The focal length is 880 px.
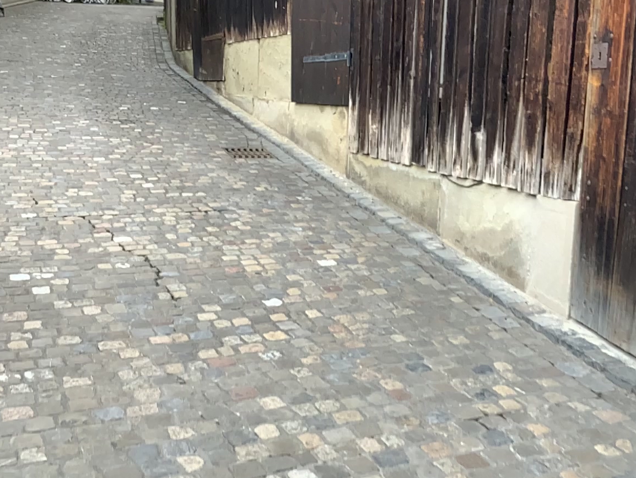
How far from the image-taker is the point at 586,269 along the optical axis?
12.7 ft

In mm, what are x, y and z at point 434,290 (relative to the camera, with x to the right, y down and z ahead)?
(589, 262, 4480)

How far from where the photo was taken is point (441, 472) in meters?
2.70

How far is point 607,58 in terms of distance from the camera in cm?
367

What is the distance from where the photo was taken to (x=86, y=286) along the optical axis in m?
4.22

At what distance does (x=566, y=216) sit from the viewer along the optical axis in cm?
403

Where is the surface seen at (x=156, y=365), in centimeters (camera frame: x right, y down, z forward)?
(-63, 49, 342)

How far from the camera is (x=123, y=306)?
3997 millimetres

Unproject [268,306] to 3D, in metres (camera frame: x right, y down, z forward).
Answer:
(-0.23, 0.32, 4.11)

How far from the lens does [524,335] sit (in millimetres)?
3900

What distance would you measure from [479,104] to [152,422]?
2.68m

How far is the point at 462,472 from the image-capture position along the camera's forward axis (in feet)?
8.88

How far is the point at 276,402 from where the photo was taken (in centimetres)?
314

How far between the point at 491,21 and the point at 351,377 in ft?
7.18
